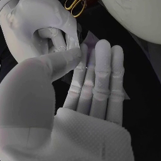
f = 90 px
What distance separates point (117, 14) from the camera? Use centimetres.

Roughly 8.2 centimetres.

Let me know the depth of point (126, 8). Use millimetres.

About 64 millimetres from the camera.

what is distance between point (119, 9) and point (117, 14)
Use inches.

Somewhere around 0.4 inches.

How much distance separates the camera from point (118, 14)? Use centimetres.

Looks like 8.0 centimetres.

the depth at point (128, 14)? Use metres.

About 0.067 metres from the camera.

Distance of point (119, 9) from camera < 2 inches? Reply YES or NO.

NO

